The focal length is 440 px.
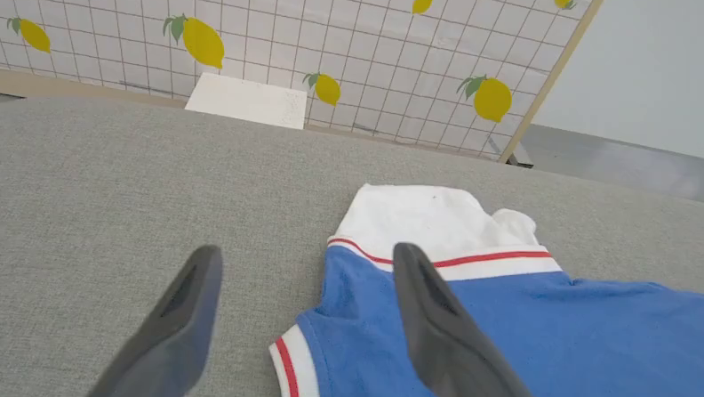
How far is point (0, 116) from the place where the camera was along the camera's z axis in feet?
1.17

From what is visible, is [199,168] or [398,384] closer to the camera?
[398,384]

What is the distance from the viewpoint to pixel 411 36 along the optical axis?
2.812 feet

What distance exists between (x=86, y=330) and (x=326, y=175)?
21.8 cm

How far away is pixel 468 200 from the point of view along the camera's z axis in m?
0.35

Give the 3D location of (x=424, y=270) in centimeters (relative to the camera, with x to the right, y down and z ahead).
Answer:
(1.6, 1.6, 10.1)

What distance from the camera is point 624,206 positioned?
0.46 m

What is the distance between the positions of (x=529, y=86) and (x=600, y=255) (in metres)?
0.64

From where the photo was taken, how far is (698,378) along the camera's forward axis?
0.979 ft

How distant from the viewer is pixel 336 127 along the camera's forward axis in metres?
0.97

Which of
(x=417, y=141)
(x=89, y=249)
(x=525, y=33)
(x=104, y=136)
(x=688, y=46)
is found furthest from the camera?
(x=688, y=46)

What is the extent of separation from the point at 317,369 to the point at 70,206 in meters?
0.21

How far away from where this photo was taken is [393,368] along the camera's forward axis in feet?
0.78

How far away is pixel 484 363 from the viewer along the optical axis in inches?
3.05

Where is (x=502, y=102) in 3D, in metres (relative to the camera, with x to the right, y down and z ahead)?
(0.306, -0.197, 0.956)

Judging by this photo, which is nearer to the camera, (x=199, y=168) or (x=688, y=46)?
(x=199, y=168)

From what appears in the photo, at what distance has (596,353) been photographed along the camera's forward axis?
0.29 metres

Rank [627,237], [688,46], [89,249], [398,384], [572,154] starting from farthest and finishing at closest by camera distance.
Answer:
[572,154]
[688,46]
[627,237]
[89,249]
[398,384]

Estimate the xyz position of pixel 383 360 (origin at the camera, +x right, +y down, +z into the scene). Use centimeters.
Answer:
(1.7, 8.8, 23.6)

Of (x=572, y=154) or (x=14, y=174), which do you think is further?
(x=572, y=154)

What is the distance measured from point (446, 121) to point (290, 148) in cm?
64.9

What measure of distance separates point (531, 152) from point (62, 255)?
1.18 m

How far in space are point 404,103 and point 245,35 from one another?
0.35 m
